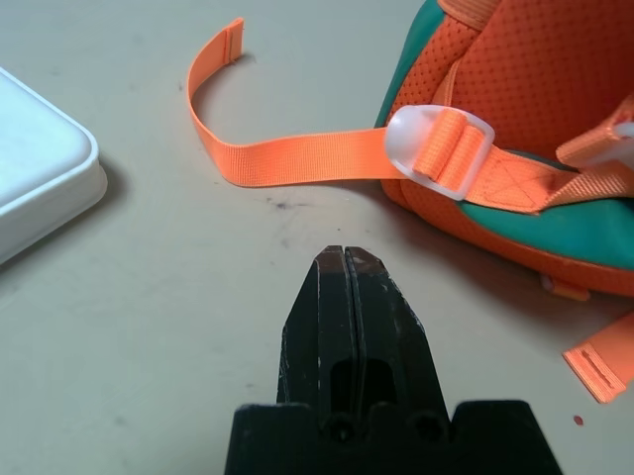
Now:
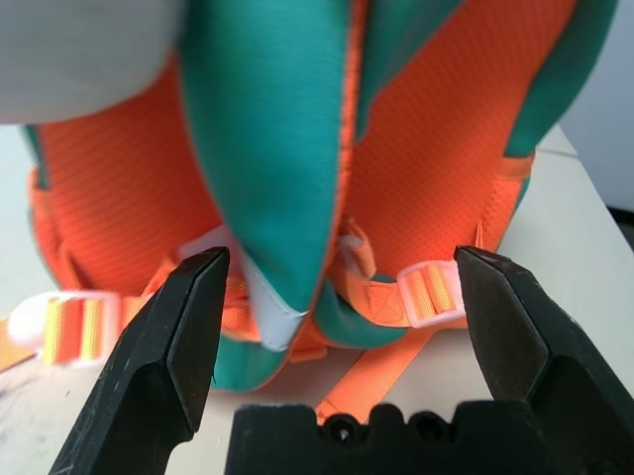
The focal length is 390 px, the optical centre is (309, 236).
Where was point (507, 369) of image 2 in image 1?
on the gripper
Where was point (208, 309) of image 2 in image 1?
on the gripper
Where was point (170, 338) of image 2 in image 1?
on the gripper
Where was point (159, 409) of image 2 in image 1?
on the gripper
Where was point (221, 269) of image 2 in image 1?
on the gripper
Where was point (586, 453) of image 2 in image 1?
on the gripper
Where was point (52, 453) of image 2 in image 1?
hidden
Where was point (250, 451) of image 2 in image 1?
on the gripper
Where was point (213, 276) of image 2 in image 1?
on the gripper
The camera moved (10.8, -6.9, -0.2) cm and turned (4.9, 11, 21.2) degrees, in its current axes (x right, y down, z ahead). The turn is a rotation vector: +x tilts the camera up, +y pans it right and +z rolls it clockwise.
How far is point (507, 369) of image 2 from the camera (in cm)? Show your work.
Same point in image 1: it moves with the camera, so can't triangulate
Depth ≈ 8.9 cm
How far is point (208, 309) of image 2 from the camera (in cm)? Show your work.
Same point in image 1: it moves with the camera, so can't triangulate
Depth ≈ 10.4 cm
